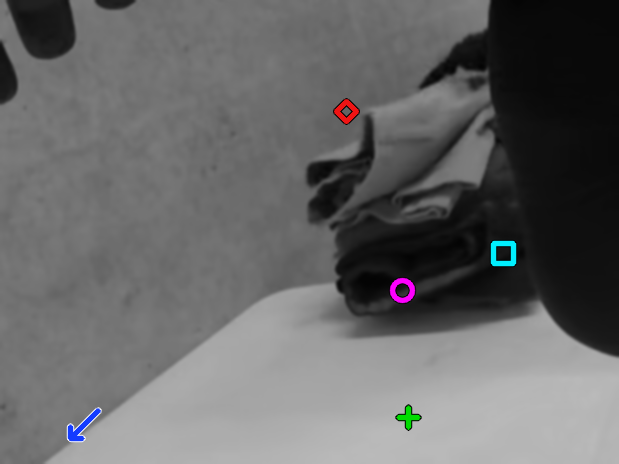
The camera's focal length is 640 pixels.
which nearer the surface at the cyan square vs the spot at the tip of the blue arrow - the surface at the cyan square
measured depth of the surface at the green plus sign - 0.492 m
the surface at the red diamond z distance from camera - 1.237 m
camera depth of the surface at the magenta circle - 0.627 m
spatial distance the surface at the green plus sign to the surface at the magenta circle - 0.160 m
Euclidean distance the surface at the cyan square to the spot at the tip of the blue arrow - 0.502 m
